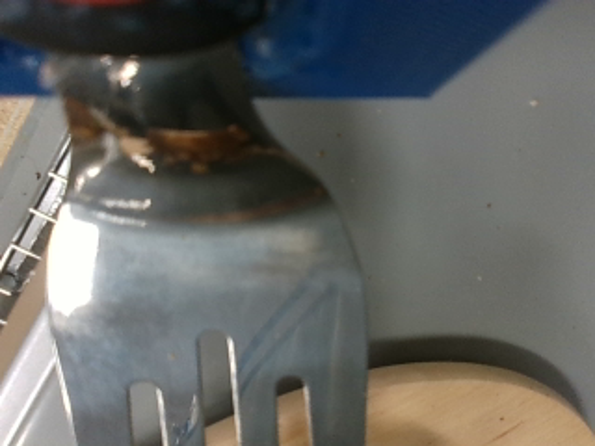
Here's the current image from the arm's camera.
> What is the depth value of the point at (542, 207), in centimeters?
14.7
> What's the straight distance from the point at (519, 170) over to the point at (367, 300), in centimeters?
5.0
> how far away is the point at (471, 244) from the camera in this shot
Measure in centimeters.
14.7
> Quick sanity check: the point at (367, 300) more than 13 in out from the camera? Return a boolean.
False
